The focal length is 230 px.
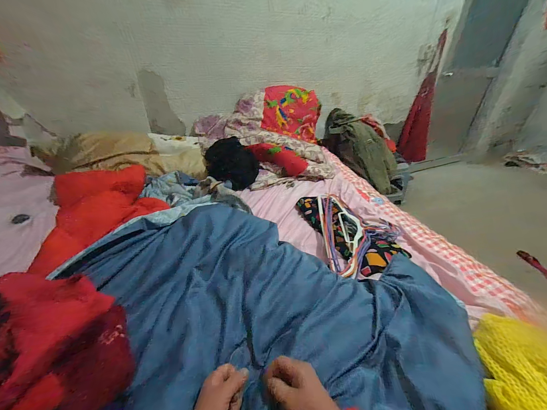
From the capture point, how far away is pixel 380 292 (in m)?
0.505

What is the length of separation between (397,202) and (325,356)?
181.7 cm

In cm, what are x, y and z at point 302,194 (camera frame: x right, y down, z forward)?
(12.6, -4.5, 101.2)

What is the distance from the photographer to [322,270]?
563mm

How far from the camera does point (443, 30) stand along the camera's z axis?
166.1 centimetres

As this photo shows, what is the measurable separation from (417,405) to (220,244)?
1.641 ft

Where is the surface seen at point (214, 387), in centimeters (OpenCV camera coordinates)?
(-9.2, 28.6, 36.0)

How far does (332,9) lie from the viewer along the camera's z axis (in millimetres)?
1392

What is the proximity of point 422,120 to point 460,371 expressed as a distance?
6.812ft

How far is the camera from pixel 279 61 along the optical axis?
1.522 m

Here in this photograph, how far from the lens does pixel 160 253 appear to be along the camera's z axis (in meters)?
0.608

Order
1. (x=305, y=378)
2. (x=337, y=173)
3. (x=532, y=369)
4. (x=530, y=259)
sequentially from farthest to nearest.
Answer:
(x=530, y=259), (x=337, y=173), (x=532, y=369), (x=305, y=378)

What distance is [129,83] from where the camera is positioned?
1199mm

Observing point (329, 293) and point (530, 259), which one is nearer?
point (329, 293)

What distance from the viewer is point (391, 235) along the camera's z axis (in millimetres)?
774

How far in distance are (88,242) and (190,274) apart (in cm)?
31.6

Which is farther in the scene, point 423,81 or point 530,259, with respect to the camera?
point 423,81

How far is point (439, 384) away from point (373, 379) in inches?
4.01

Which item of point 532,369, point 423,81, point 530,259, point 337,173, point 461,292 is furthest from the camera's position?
point 423,81

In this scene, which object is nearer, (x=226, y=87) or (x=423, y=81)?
(x=226, y=87)

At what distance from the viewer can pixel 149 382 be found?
0.373 metres

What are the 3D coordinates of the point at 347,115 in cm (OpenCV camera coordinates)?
(53.9, -65.3, 168.4)

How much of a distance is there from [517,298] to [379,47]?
5.431 ft
